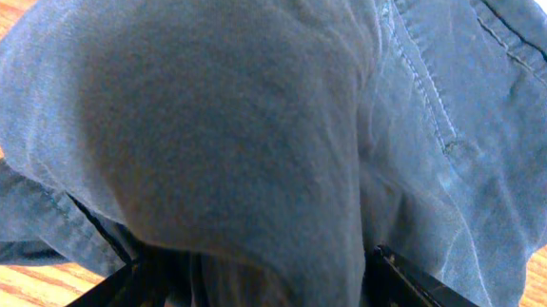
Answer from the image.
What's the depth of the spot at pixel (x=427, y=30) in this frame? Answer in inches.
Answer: 7.6 in
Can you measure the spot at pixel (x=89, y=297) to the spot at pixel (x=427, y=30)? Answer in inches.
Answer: 8.5 in
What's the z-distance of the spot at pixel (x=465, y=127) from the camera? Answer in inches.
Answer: 7.6 in
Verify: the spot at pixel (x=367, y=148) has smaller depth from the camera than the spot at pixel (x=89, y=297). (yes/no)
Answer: No
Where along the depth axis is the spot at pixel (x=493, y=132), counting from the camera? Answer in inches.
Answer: 7.7 in
